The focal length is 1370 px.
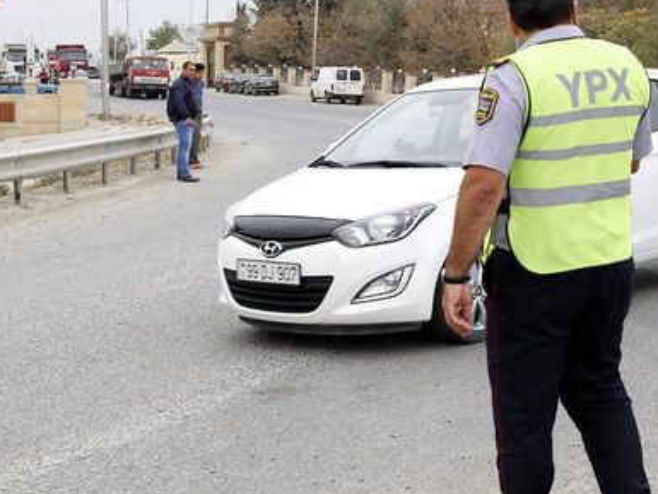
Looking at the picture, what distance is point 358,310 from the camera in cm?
746

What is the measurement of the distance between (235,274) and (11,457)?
2.40 m

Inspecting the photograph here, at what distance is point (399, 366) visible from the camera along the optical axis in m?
7.24

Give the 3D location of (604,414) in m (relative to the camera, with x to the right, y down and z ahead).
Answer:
(0.84, 0.51, 4.15)

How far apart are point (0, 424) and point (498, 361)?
2969 mm

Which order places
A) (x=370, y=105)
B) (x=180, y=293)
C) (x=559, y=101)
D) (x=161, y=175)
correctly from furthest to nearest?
(x=370, y=105)
(x=161, y=175)
(x=180, y=293)
(x=559, y=101)

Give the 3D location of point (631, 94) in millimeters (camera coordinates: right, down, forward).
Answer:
(921, -463, 4151)

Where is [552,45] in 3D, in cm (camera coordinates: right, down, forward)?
(66, -59, 402)

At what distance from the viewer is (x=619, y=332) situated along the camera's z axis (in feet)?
13.7

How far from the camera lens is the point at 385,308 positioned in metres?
7.44

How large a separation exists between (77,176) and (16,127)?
51.7 feet

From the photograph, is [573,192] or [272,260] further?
[272,260]

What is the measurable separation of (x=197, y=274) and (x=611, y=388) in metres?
6.76

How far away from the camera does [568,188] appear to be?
4059mm

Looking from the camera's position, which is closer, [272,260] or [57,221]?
[272,260]

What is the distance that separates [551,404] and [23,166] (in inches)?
510

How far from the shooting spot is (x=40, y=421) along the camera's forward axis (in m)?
6.27

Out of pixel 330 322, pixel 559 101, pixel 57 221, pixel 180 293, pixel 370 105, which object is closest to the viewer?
pixel 559 101

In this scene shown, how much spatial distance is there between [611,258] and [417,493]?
1443 mm

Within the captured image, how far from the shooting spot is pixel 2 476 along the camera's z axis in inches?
213

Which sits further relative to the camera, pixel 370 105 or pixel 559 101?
pixel 370 105

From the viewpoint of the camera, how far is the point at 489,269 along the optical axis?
412cm

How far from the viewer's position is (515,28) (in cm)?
417
